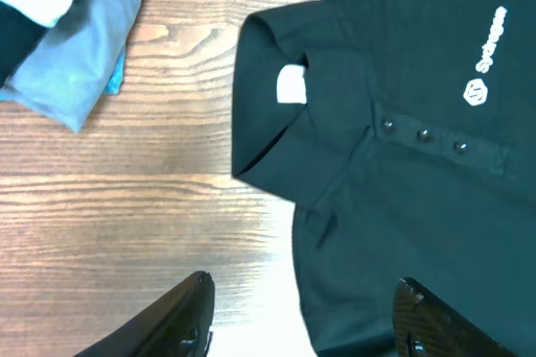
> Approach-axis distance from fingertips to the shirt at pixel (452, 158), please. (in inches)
7.8 in.
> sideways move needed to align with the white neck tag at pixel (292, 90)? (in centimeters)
Left by 1.2 cm.
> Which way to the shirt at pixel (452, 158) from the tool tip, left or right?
Right.
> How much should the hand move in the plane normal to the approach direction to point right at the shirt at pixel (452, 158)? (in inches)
Right by 5.0 in, down by 1.9 in.
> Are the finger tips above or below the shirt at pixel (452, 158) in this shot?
Below.
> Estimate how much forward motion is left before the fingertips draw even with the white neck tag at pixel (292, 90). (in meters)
0.214 m.
